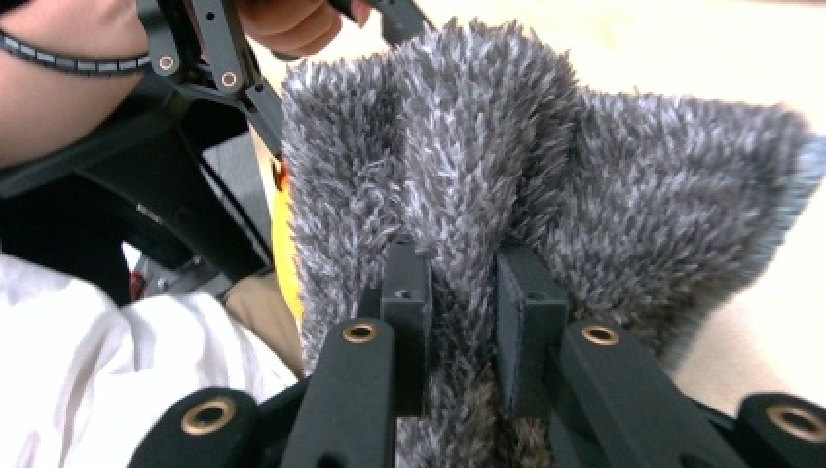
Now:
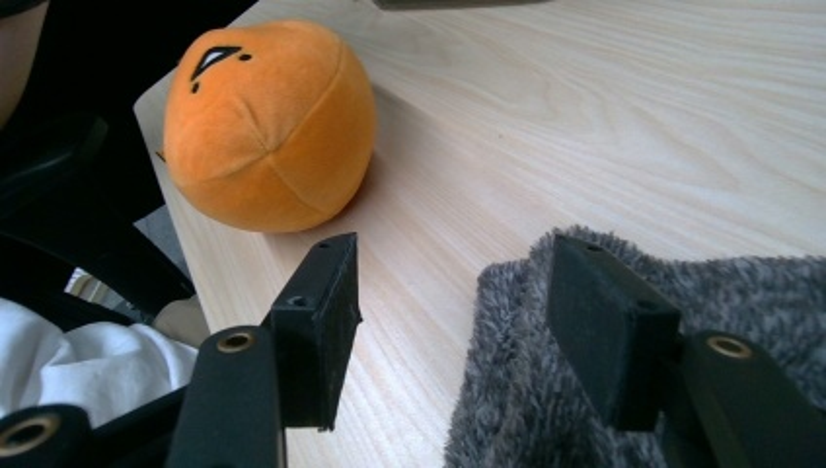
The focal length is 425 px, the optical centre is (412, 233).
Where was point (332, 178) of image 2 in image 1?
hidden
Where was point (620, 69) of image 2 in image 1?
out of view
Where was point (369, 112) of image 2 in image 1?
hidden
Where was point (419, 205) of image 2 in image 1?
hidden
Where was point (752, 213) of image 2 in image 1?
out of view
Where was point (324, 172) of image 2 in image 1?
hidden
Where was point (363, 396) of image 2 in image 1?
out of view
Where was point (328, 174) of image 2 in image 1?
hidden
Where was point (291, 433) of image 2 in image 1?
out of view
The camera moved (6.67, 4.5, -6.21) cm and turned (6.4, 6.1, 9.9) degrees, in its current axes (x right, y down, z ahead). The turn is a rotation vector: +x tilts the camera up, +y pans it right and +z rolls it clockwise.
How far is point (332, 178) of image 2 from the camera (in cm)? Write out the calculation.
Same point in image 1: hidden, so can't triangulate
Depth ≈ 21.9 cm
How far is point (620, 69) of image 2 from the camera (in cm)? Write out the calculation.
Same point in image 1: out of view, so can't triangulate
Depth ≈ 23.6 cm
